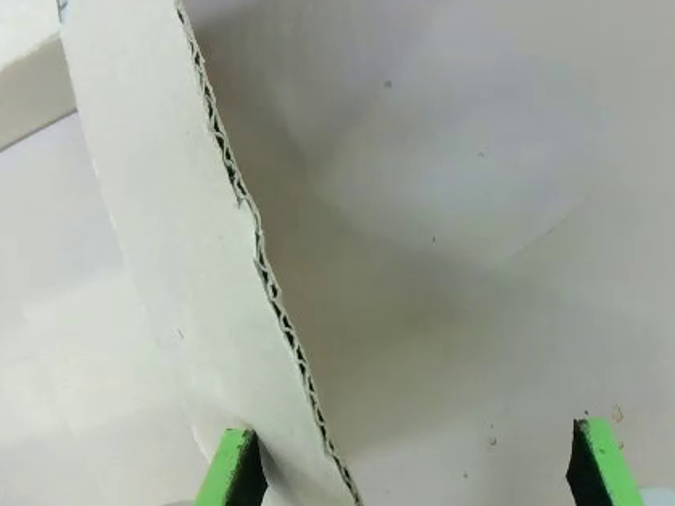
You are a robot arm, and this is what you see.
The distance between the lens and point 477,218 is 12.0 in.
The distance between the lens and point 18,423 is 13.0 in.
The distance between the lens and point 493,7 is 11.5 in.
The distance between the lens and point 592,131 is 11.6 in.
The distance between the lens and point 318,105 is 12.0 in.
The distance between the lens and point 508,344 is 12.1 in.
